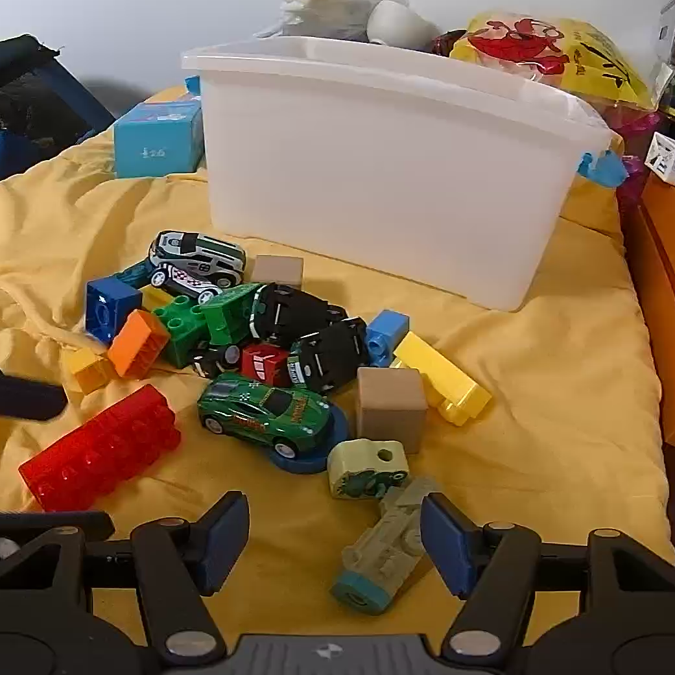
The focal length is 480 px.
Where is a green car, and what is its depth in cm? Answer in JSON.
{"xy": [268, 411], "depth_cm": 20.3}
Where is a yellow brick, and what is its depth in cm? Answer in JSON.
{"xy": [443, 378], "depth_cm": 22.3}
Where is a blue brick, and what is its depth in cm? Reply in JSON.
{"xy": [109, 304], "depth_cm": 24.6}
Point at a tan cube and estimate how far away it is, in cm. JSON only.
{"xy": [391, 408], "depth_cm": 20.4}
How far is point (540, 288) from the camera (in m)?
0.322
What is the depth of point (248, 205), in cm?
32.3
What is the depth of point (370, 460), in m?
0.193
